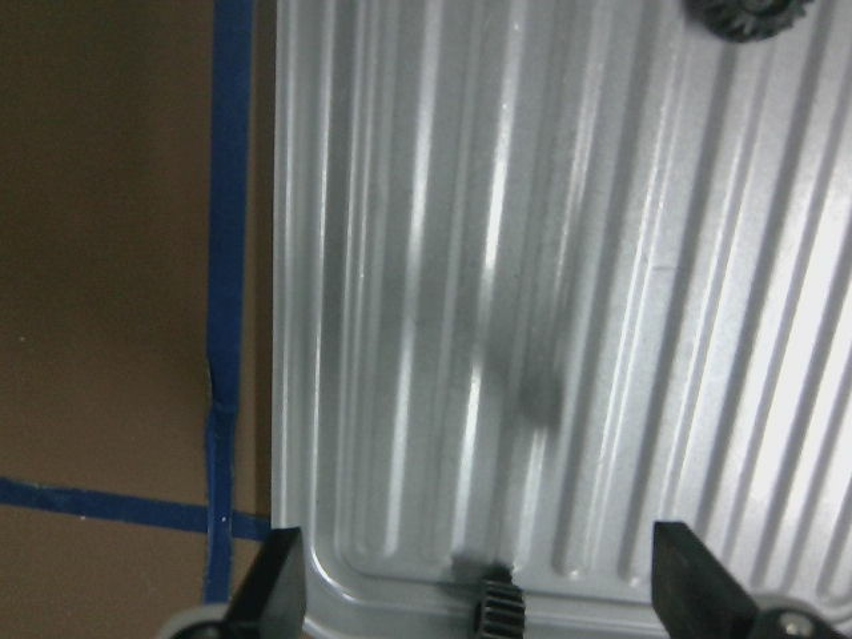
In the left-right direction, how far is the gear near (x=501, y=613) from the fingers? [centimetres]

right 1.0

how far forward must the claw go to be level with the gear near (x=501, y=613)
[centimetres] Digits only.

2.6

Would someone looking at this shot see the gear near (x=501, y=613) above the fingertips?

no

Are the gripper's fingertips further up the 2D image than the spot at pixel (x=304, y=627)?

yes

